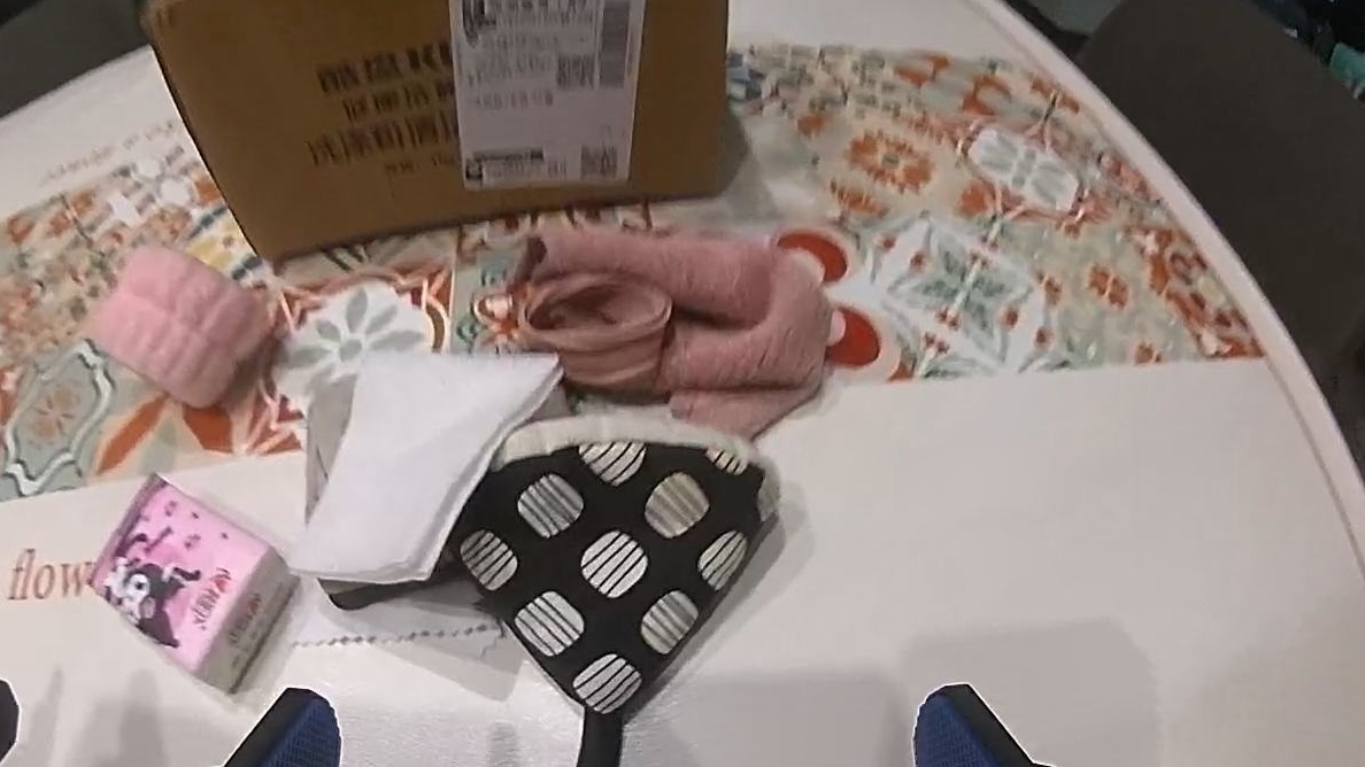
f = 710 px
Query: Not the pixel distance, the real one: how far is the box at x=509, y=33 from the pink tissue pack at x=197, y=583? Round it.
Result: 23cm.
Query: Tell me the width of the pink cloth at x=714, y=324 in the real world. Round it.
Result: 6cm.
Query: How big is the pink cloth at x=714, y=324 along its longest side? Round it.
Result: 11cm.
